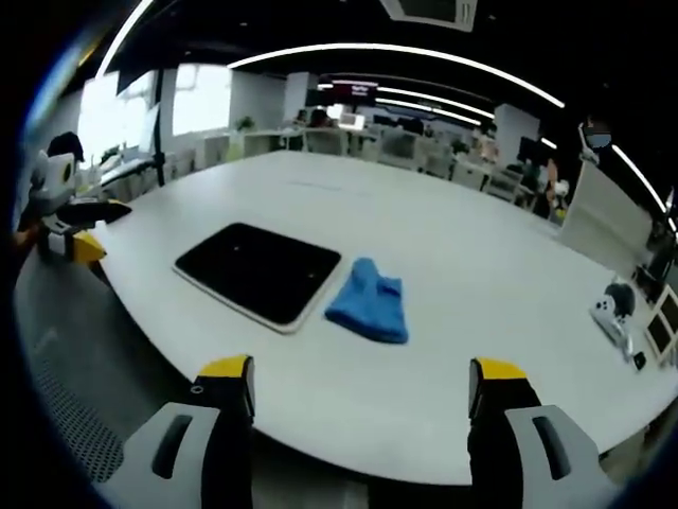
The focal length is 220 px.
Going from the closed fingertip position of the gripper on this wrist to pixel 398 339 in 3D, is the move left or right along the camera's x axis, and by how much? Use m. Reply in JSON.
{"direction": "right", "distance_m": 0.039}

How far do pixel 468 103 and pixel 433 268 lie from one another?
5.510 m

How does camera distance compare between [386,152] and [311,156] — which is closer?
[311,156]

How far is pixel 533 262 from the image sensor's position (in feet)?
1.425

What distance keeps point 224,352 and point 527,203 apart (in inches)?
148.60

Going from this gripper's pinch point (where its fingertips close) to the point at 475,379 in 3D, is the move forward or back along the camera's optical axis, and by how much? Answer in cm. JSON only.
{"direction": "back", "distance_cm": 4.6}

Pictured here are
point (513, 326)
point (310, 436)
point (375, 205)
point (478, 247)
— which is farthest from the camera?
point (375, 205)

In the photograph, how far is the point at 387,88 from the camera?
4213 millimetres

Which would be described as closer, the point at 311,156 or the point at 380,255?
the point at 380,255

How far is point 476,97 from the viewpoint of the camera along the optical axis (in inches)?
138.21

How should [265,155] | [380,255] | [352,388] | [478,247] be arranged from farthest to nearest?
[265,155] → [478,247] → [380,255] → [352,388]

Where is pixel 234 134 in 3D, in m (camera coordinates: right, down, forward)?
(-2.058, -2.232, 3.137)

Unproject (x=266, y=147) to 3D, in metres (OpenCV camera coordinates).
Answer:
(-1.604, -2.133, 3.679)

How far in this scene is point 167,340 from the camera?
0.564 feet

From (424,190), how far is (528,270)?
1.619 feet

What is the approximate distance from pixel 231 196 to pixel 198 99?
497.1 cm

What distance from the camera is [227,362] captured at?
8.8 cm

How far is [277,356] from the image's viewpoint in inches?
7.57

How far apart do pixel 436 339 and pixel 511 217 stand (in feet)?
2.570

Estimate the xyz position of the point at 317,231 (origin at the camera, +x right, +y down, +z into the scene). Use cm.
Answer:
(-6.0, -5.1, 40.2)

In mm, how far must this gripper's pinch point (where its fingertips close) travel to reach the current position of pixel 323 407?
82

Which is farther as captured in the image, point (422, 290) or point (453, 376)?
point (422, 290)

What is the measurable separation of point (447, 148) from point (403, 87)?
10.648ft

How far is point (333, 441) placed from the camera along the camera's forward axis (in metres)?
0.133

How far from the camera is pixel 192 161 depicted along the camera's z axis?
349.7cm

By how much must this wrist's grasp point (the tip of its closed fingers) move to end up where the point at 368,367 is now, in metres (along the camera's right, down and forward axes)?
(0.005, 0.047, 0.069)

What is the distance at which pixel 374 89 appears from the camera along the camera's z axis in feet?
7.488
